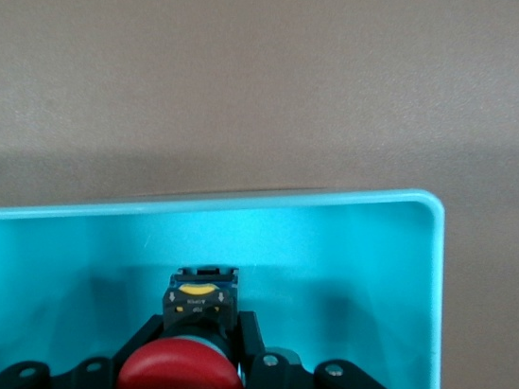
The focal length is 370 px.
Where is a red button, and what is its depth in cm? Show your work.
Location: (178, 380)
Edge pixels: (117, 377), (238, 377)
Span in pixels = 238 - 117 = 121 px
Real span ≈ 3.5 cm
Distance = focal length · real span / span in pixels = 370 · 3.5 / 121 = 10.7 cm
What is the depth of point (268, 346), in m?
0.183
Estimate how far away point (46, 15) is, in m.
0.169
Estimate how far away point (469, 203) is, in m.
0.170
